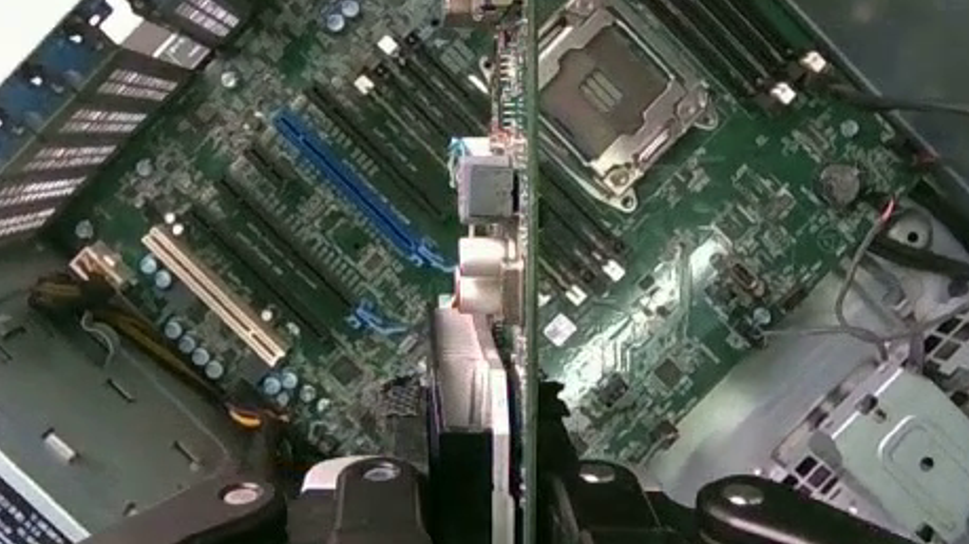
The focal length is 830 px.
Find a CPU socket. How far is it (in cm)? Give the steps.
Location: (621, 98)
Edges: (556, 140), (656, 34)
Apparent span = √((656 − 556)² + (140 − 34)²) = 146 px
Actual span ≈ 7.0 cm
Distance = focal length × actual span ÷ apparent span = 830 × 7.0 ÷ 146 = 39.8 cm
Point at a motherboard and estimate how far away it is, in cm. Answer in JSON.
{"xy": [279, 220], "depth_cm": 39.8}
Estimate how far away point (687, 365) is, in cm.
40.5
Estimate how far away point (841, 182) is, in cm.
39.9
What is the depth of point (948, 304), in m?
0.418
